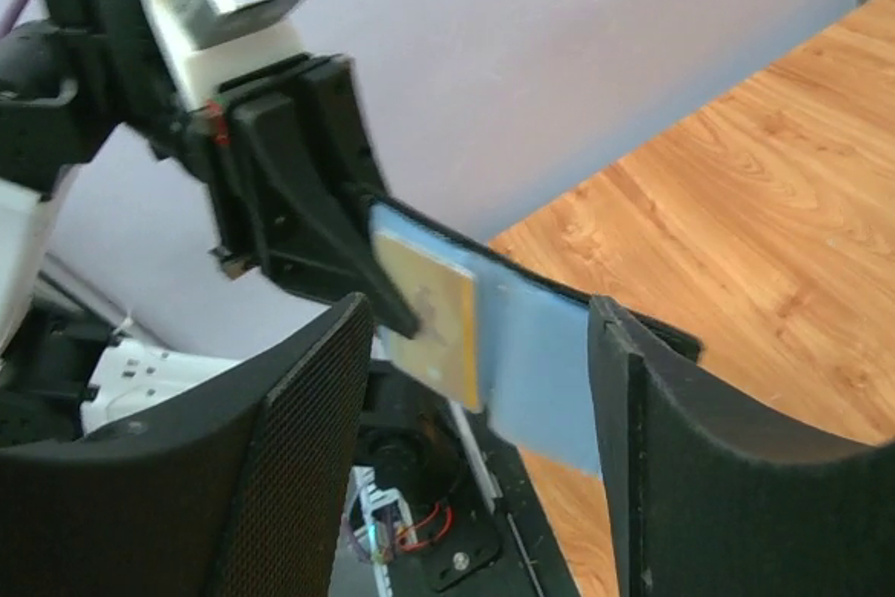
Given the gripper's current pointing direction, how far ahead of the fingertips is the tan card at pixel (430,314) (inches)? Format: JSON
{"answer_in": 3.0}
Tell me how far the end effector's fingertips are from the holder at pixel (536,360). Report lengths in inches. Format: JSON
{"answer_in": 5.0}
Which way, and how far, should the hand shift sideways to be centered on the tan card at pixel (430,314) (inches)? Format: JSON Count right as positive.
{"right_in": -1.1}
